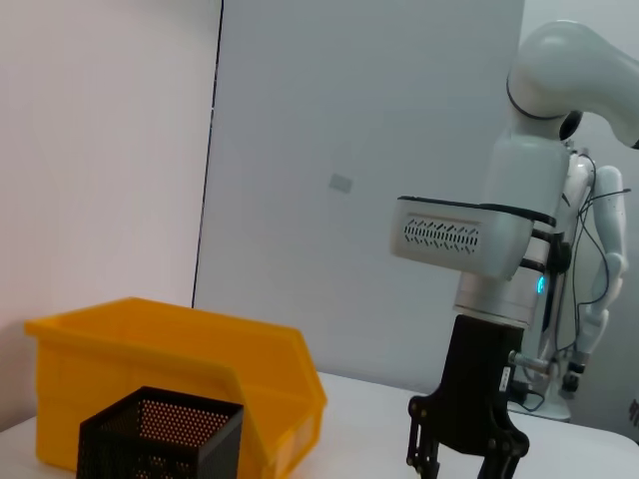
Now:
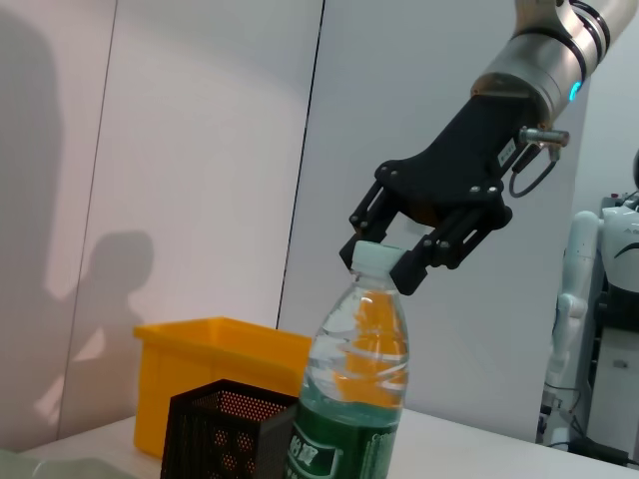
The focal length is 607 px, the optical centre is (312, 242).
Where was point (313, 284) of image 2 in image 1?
[231, 249]
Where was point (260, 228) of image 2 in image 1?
[169, 189]
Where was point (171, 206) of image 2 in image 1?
[62, 170]
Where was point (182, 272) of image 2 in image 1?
[81, 247]
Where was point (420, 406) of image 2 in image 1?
[351, 371]
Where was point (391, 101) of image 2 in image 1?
[311, 43]
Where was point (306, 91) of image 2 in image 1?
[213, 30]
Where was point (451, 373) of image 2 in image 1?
[382, 336]
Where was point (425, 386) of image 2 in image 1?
[356, 350]
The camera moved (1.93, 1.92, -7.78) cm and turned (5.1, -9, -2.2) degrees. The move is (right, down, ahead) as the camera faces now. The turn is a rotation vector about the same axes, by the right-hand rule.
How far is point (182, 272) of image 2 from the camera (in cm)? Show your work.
Match in image 1: (81, 247)
Lens distortion: small
With the camera's turn undone = (81, 247) rotated by (-5.1, 9, 2.2) degrees = (183, 293)
Disparity in y = 293 − 272 = 21 px
Pixels from centre = 293 − 242 = 51 px
Depth = (focal length × move down − pixels from centre × move ahead) / disparity = (607 × 1.92 − 51 × (-7.78)) / 21 = (1165.44 − (-396.78)) / 21 = 1562.22 / 21 = 74.4 cm
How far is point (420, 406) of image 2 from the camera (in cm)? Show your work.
Match in image 1: (351, 371)
Lens distortion: small
With the camera's turn undone = (351, 371) rotated by (-5.1, 9, 2.2) degrees = (444, 436)
Disparity in y = 436 − 406 = 30 px
Pixels from centre = 436 − 242 = 194 px
Depth = (focal length × move down − pixels from centre × move ahead) / disparity = (607 × 1.92 − 194 × (-7.78)) / 30 = (1165.44 − (-1509.32)) / 30 = 2674.76 / 30 = 89.2 cm
